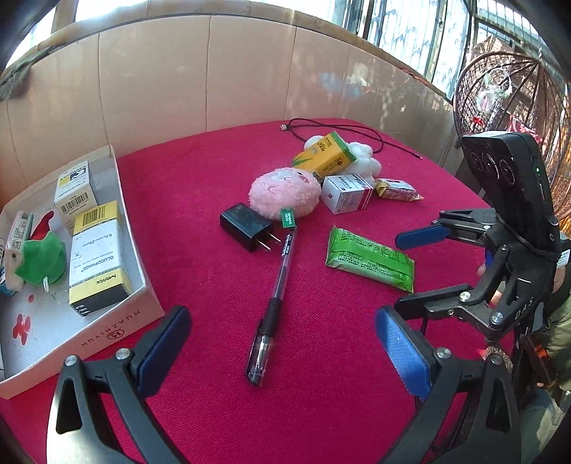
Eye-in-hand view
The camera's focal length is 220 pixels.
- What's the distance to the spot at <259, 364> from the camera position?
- 4.9 inches.
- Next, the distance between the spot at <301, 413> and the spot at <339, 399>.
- 1.1 inches.
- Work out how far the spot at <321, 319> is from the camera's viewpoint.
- 6.1 inches.
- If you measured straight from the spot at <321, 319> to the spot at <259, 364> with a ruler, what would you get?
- 2.3 inches.
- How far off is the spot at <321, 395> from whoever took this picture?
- 4.6 inches.
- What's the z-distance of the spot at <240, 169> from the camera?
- 11.3 inches.
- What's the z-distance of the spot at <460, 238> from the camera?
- 6.2 inches.
